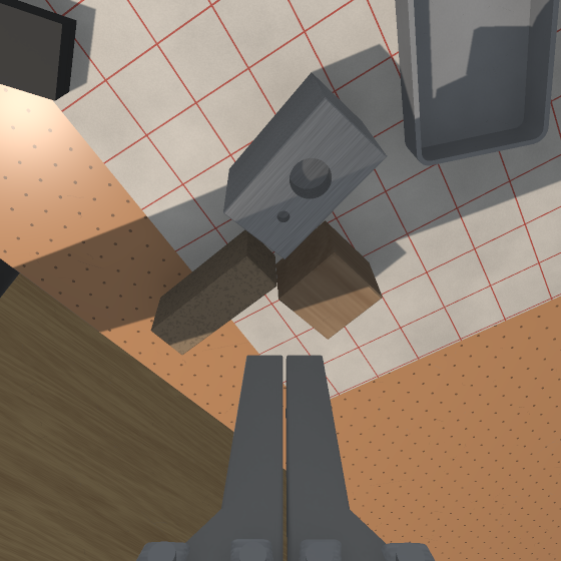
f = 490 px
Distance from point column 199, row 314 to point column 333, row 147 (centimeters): 12.8
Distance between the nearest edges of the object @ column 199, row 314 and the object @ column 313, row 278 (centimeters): 0.5
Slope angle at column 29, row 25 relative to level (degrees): 0
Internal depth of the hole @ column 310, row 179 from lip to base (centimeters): 1.2
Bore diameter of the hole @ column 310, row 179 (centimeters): 1.9
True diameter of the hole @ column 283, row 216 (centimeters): 0.6
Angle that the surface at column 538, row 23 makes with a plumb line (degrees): 0
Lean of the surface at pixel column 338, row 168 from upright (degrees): 90
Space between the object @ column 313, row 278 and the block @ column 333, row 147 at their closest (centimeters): 2.5
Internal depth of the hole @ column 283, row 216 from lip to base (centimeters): 0.5
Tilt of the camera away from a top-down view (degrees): 32
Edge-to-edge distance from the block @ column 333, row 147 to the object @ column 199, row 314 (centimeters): 2.1
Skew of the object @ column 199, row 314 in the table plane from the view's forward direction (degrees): 54
